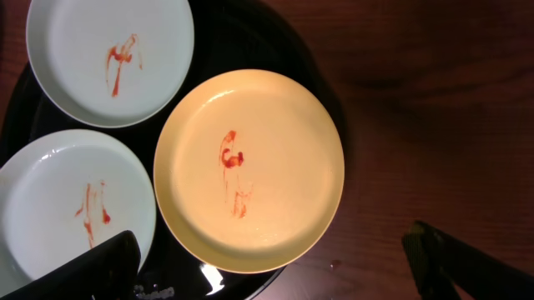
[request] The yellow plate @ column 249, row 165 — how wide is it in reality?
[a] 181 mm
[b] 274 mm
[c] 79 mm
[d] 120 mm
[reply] [a]
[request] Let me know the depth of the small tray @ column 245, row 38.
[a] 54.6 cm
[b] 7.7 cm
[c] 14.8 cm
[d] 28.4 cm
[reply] [d]
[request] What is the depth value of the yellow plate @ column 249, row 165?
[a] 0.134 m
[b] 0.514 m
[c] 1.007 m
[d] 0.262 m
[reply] [d]
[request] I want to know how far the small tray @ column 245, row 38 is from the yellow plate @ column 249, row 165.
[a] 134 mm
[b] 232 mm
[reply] [a]
